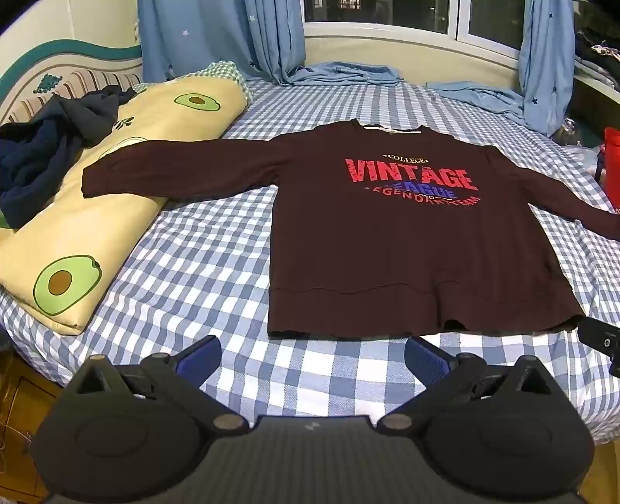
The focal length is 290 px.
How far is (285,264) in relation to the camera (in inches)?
15.60

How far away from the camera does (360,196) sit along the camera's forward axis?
49.1 cm

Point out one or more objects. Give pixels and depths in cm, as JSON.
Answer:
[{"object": "avocado quilt", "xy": [119, 226], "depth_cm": 41.6}, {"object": "checked bedsheet", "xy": [202, 248], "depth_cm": 44.7}, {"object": "dark maroon sweatshirt", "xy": [388, 256], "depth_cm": 39.5}]

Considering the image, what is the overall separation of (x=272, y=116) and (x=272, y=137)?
0.179m

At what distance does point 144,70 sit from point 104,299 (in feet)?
4.875

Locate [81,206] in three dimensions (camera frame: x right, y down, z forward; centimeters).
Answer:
(-42.8, -11.7, 39.1)

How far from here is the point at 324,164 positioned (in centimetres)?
59.0

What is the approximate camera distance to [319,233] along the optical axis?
0.438m

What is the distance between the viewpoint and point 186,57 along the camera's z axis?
113.8 centimetres

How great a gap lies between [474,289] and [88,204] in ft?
2.151

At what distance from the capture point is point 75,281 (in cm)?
33.7

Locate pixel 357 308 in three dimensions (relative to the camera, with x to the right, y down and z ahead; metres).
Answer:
(0.052, 0.046, 0.346)

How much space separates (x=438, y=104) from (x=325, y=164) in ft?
2.441

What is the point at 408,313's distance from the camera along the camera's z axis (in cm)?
33.8

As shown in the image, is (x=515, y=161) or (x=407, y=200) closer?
(x=407, y=200)

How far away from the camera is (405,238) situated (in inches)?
16.33

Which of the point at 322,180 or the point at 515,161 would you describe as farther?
the point at 515,161

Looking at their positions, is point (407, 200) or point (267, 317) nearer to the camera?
point (267, 317)
